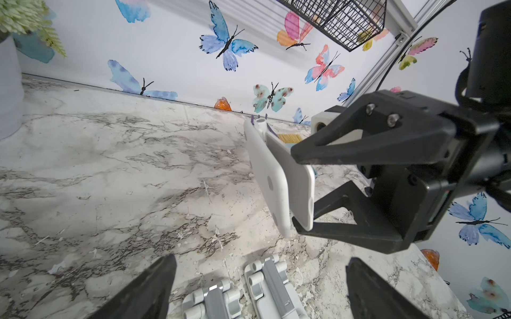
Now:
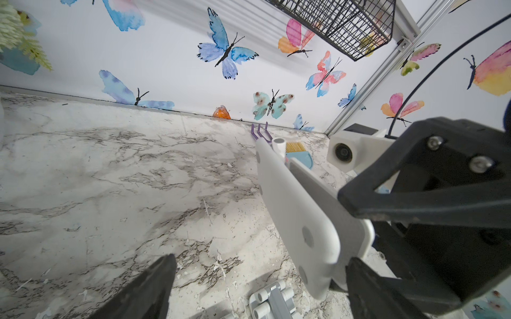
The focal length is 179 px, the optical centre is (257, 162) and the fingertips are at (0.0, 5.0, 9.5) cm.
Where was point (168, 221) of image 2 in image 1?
[170, 197]
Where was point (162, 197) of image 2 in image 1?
[165, 176]
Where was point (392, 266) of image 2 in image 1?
[356, 218]
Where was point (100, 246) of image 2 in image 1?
[108, 213]
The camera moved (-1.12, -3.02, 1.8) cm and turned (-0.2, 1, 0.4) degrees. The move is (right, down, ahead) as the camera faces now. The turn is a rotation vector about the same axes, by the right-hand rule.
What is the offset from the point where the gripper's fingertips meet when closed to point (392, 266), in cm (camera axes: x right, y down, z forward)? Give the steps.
Match in image 1: (356, 218)
Lens distortion: small
With the camera's turn undone = (356, 218) rotated by (0.2, -1, -0.4) degrees = (352, 216)
Disparity in y = 216 - 266 = -50 px
Pixels from centre = 216 - 162 = 54 px
Depth = (focal length * move down - pixels from centre * move ahead) / disparity = (179 * (-3.02) - 54 * 1.8) / (-50) = (-540.58 - 97.2) / (-50) = -637.78 / (-50) = 12.8 cm
Right of the camera ~ 9.6 cm
Down from the camera ~ 6.9 cm
From the fingertips = (right, down, depth) - fingertips = (9.6, 6.9, 12.8) - (0.0, 5.0, 9.5) = (9.6, 1.9, 3.3) cm
Would the fingertips close on that exact spot? no
